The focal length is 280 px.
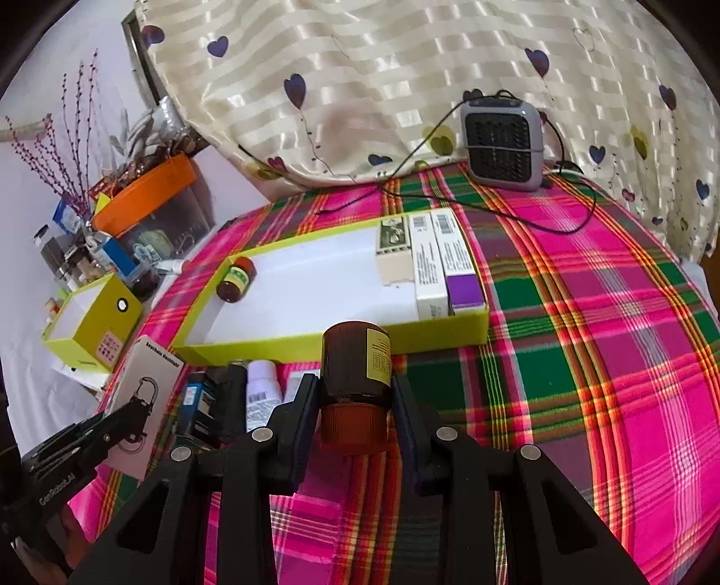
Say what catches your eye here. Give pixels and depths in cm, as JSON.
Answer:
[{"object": "brown bottle", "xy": [356, 365], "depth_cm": 11.2}, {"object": "small grey heater", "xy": [502, 140], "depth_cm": 28.0}]

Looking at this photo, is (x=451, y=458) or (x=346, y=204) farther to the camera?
(x=346, y=204)

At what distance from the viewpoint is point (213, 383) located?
0.626 ft

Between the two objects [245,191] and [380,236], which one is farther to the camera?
[245,191]

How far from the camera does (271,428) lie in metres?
0.084

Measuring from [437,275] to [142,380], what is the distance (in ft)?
0.763

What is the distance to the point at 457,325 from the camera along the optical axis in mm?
167

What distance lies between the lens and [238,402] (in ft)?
0.602

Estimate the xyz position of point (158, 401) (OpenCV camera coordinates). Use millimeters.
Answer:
(-153, 70, 164)

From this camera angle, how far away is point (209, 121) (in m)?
0.396

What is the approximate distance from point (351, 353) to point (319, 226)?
1.020 feet

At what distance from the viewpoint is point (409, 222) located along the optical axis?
256 mm

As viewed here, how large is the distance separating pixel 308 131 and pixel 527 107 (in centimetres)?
33.2

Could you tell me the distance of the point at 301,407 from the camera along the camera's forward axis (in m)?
0.092

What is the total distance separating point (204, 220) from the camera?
0.588m

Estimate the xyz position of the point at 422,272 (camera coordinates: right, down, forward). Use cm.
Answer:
(4.7, -2.7, 19.7)

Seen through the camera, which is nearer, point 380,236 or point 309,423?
point 309,423

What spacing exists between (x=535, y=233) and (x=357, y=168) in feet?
1.130
